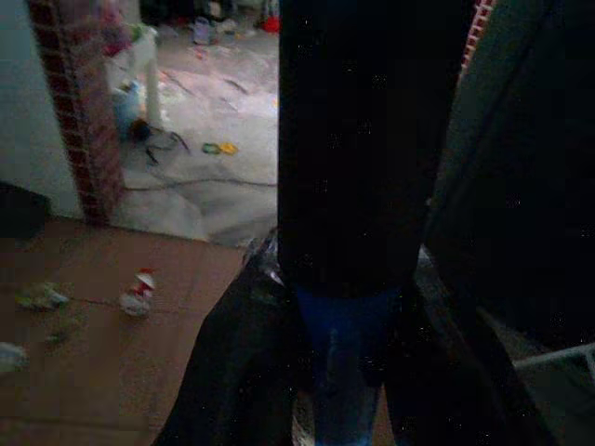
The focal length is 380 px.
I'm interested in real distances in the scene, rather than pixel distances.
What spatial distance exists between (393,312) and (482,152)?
3.283 feet

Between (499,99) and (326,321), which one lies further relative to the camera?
(499,99)

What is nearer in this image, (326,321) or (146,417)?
(326,321)

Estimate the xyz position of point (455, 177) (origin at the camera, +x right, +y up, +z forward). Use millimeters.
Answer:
(425, 108, 1020)

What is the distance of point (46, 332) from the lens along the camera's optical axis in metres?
0.913

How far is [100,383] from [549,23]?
4.044ft

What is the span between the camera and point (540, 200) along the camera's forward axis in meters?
0.922

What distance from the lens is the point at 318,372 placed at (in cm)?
7.4

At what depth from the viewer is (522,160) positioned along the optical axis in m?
0.904

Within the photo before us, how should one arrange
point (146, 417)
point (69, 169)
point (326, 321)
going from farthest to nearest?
1. point (69, 169)
2. point (146, 417)
3. point (326, 321)

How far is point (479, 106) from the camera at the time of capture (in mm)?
904

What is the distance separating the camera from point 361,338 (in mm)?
69

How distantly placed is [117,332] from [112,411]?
18.5cm

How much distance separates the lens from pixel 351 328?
6.7cm

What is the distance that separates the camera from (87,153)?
1017 mm

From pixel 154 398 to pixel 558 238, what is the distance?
1034mm

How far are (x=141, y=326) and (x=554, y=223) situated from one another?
41.78 inches

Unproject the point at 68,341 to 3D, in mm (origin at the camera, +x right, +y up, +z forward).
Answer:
(-548, -295, 904)

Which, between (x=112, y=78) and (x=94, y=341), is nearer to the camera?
(x=94, y=341)

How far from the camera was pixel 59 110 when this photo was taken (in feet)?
3.085

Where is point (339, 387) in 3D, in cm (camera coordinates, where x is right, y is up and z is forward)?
(0.8, -3.4, 7.5)

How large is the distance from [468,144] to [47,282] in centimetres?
116.0

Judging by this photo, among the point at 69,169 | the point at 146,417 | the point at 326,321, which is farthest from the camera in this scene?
the point at 69,169
